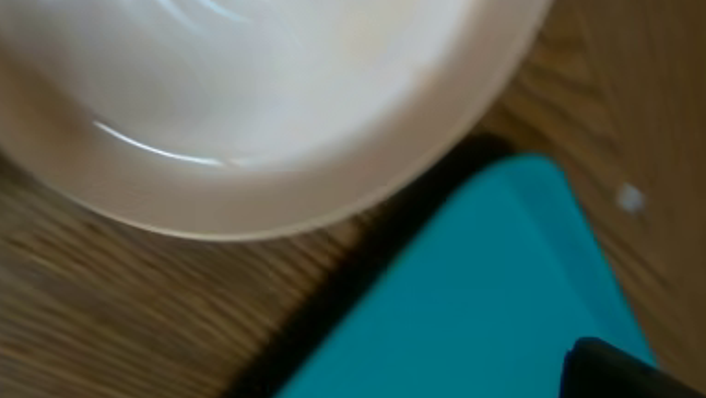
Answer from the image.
what is distance of the white plate at (214, 2) to the camera
Report lengths in cm. -> 15.1 cm
what is distance of the surface at (673, 201) to the camera
Report lengths in cm. -> 39.8 cm
what is distance of the surface at (535, 37) to the camera
Report lengths in cm. -> 24.7 cm
what is distance of the surface at (308, 336) to the camera
Report lengths in cm. -> 24.4 cm
what is distance of the surface at (257, 129) to the camera
Report lengths in cm. -> 17.4 cm
